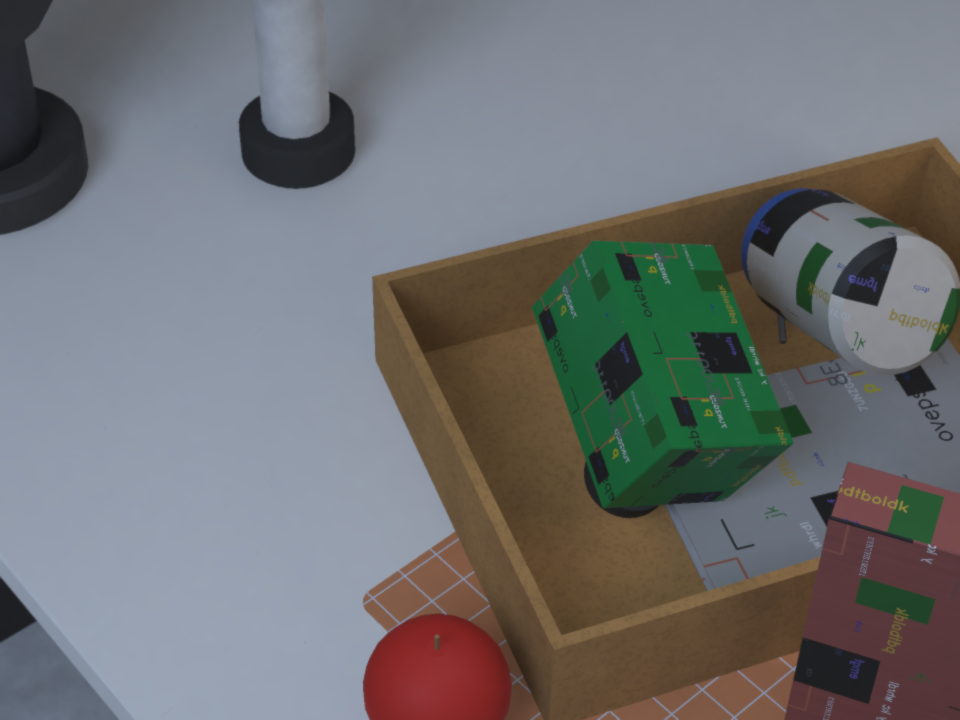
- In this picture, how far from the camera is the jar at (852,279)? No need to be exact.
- The camera is 1.13 meters from the jar at (852,279).
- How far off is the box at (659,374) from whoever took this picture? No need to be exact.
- It's about 1.08 meters away.
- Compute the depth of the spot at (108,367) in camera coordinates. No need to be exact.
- It's roughly 1.26 meters from the lens.
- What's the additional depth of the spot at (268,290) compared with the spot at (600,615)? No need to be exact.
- 0.19 meters more distance.
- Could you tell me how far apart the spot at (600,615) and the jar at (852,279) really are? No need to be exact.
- Close to 0.24 meters.
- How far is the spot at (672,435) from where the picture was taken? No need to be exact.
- I'd say 1.06 meters.
